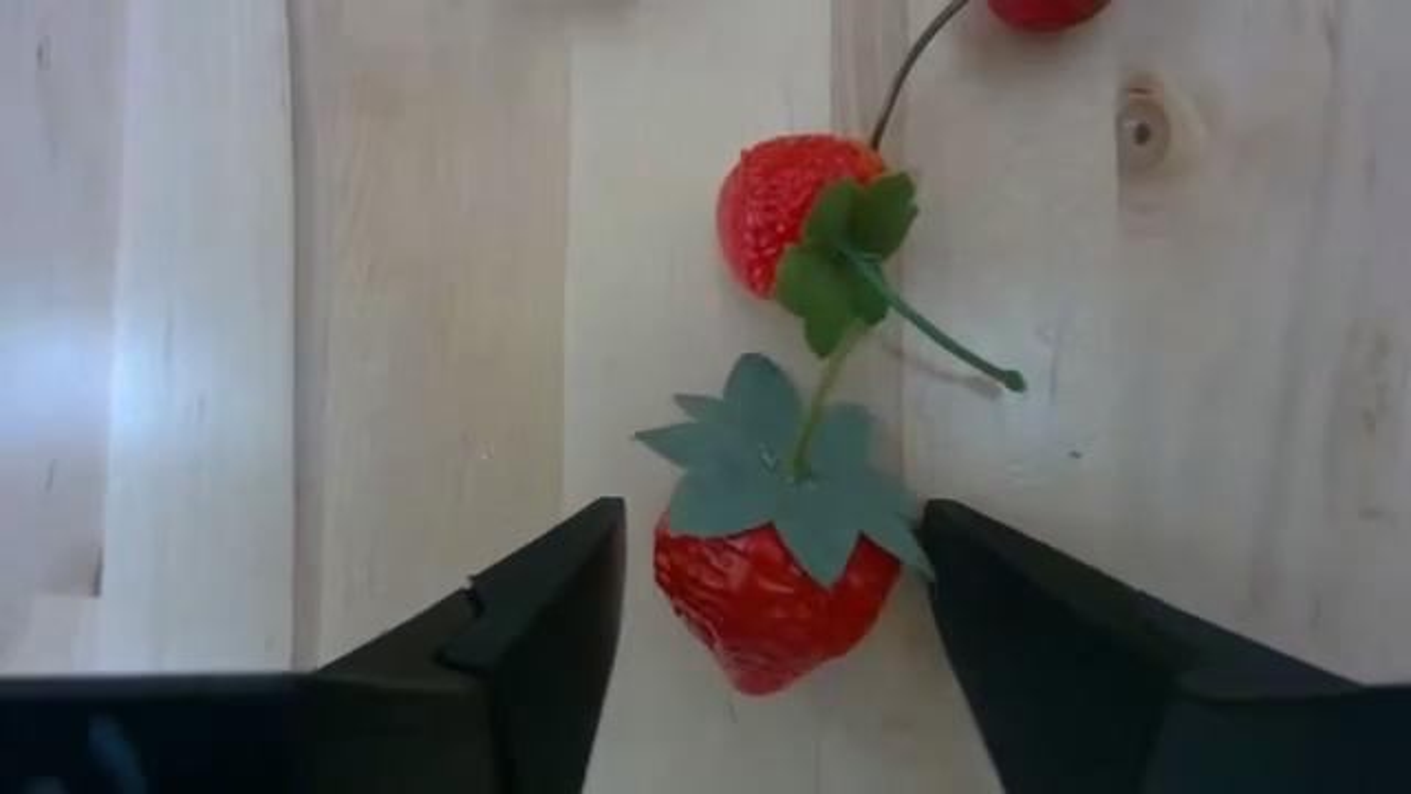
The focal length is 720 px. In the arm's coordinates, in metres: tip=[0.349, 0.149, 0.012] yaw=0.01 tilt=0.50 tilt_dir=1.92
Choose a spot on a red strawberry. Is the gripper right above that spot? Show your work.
Red strawberry: at (770, 585)
Where the gripper would land: (777, 528)
Offset right in the picture ≈ 0.001 m
Offset up in the picture ≈ -0.005 m
Picture right, in the arm's axes = (cos(yaw), sin(yaw)) = (cos(0.01), sin(0.01)) = (1.000, 0.010)
Picture up, in the arm's axes = (-sin(yaw), cos(yaw)) = (-0.010, 1.000)
Move = offset right × picture right + offset up × picture up = 0.001 × (1.000, 0.010) + (-0.005) × (-0.010, 1.000) = (0.001, -0.005) m
Goal = tip + move = (0.349, 0.149) + (0.001, -0.005) = (0.350, 0.144) m
Length of the move = √(0.001² + (-0.005)²) = 0.005 m
Lined up (within 0.02 m)? 0.005 < 0.02, so yes
